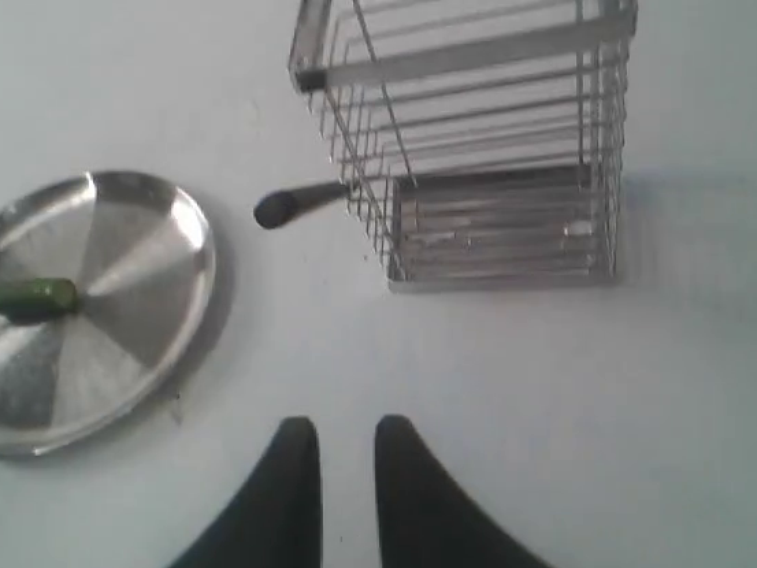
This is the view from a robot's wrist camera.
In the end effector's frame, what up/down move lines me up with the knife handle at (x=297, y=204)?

Down 4.8 cm.

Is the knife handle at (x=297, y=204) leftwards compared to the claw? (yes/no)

Yes.

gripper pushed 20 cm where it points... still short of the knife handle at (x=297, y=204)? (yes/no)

Yes.

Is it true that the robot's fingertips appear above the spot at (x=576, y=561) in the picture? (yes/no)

Yes.

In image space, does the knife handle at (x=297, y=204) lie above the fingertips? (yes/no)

Yes.

